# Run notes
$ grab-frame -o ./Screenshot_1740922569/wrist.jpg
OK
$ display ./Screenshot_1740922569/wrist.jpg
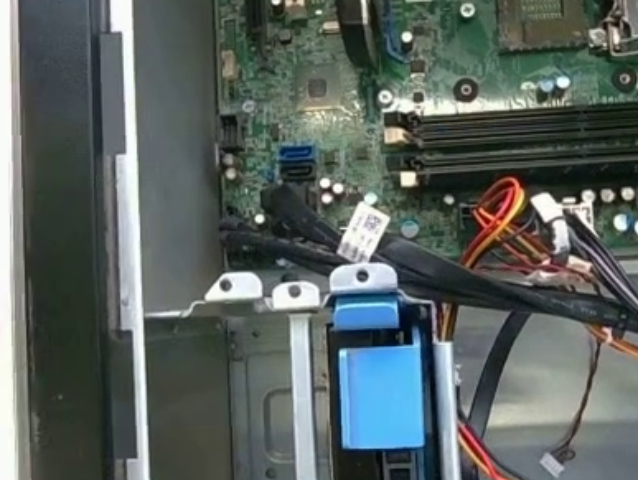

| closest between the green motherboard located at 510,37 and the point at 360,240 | the point at 360,240 |
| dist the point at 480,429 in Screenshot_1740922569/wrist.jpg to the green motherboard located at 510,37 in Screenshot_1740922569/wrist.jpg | 183mm |
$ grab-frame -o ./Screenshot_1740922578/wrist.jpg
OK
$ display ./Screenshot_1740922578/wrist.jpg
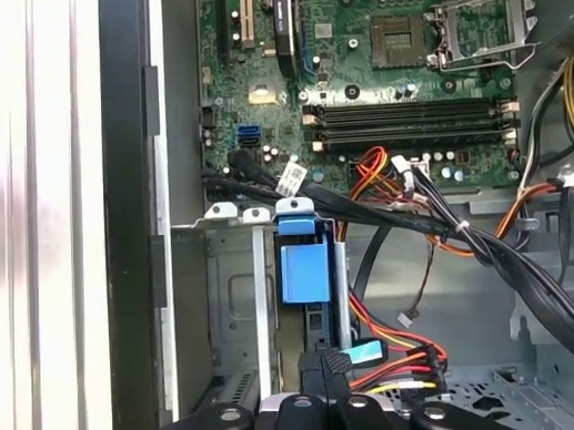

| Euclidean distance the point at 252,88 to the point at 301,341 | 215mm |
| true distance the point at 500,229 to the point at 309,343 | 188mm |
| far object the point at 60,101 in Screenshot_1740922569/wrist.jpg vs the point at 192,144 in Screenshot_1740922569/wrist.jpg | the point at 192,144 in Screenshot_1740922569/wrist.jpg |
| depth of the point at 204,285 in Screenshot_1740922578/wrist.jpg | 347mm |
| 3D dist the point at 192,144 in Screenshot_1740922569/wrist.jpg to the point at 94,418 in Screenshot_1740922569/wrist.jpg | 142mm |
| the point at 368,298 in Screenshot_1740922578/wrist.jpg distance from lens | 353mm |
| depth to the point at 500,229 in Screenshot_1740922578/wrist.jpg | 314mm |
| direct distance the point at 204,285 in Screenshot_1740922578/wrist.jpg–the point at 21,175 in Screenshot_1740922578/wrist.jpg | 189mm |
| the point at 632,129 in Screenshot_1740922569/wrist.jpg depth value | 289mm |
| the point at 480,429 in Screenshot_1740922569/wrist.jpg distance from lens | 275mm |
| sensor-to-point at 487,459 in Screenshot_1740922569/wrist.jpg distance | 233mm |
